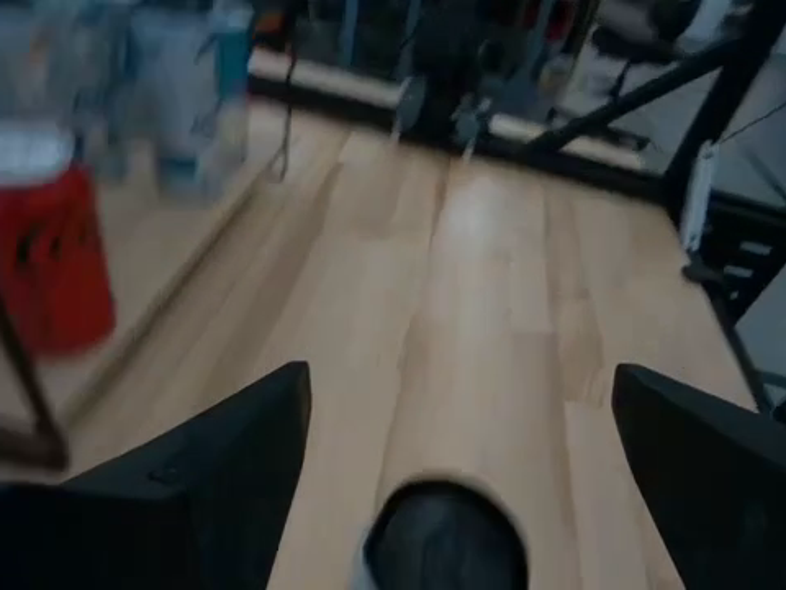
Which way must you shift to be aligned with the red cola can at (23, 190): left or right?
left
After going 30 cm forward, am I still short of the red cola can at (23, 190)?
no
